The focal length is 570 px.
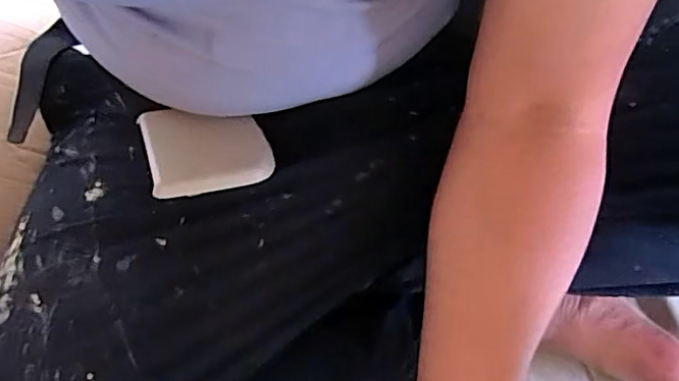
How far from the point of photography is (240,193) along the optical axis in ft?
1.339

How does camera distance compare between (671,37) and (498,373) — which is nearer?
(498,373)

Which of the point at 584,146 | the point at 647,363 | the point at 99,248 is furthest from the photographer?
the point at 647,363

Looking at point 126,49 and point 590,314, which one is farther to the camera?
point 590,314

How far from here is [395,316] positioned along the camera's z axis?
1.495 feet

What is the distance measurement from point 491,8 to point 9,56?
1.451 feet

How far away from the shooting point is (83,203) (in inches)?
16.07

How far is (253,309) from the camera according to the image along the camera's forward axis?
0.385 meters

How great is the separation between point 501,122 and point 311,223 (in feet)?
0.478

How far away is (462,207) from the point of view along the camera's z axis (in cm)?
37.1

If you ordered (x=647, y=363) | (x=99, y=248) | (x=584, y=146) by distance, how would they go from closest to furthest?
1. (x=584, y=146)
2. (x=99, y=248)
3. (x=647, y=363)

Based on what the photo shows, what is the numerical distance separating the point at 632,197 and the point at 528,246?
0.105 metres

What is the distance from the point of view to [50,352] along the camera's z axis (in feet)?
1.166

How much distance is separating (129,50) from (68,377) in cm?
21.0

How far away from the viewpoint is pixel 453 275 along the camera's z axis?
370 mm

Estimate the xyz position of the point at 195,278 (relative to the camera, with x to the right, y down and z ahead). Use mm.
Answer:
(-97, 59, 384)

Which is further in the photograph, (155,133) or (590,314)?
(590,314)

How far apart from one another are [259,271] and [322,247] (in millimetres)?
47

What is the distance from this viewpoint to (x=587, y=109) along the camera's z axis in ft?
1.126

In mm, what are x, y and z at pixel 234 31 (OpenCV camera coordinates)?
(-62, -94, 339)

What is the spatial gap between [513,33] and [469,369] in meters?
0.206

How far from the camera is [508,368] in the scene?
1.179 feet

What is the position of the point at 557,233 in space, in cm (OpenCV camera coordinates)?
(13.5, 2.7, 35.4)
